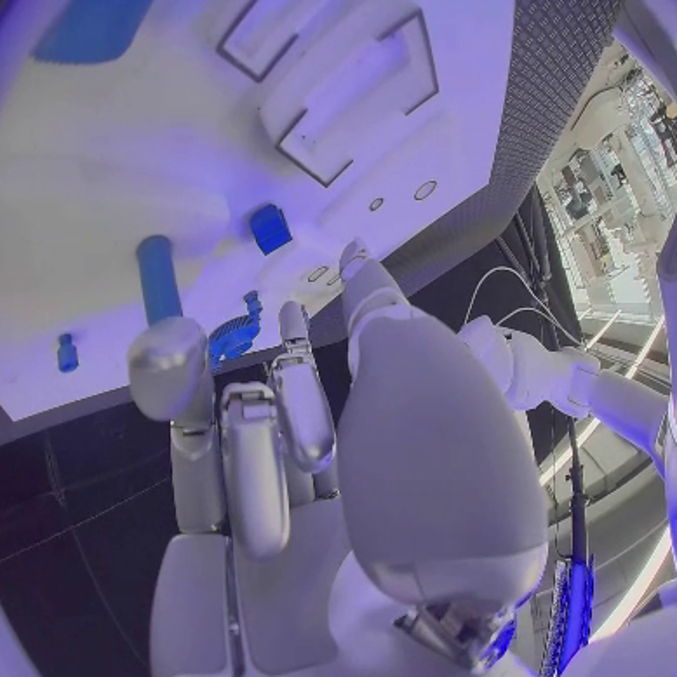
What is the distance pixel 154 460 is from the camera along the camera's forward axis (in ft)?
1.924

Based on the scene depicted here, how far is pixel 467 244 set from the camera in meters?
0.454

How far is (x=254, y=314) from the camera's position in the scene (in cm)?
20.9

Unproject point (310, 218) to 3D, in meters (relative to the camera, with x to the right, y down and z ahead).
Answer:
(-0.020, -0.069, 0.160)

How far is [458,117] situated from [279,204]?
0.127 metres

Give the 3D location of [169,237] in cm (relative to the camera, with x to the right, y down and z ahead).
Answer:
(-7.8, -3.8, 8.9)

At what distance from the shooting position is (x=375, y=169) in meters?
0.139

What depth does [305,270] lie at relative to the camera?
0.697 ft

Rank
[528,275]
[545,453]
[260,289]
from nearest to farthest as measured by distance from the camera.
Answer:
[260,289] → [528,275] → [545,453]

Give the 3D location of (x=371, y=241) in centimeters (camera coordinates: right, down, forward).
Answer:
(3.2, -7.8, 22.7)

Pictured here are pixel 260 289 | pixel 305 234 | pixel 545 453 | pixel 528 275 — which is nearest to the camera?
pixel 305 234

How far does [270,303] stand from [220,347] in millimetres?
67

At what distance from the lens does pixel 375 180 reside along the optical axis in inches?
5.67

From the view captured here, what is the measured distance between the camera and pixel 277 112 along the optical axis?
0.242 ft

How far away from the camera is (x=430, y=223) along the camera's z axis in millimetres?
272

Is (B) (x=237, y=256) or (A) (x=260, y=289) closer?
(B) (x=237, y=256)

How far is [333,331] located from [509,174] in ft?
1.456

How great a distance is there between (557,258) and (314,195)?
1484 millimetres

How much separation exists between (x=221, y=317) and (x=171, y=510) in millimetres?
716

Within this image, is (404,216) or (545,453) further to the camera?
(545,453)

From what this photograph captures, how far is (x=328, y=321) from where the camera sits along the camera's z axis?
0.453 meters

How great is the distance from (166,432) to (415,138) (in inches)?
35.02

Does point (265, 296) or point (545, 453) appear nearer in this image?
point (265, 296)
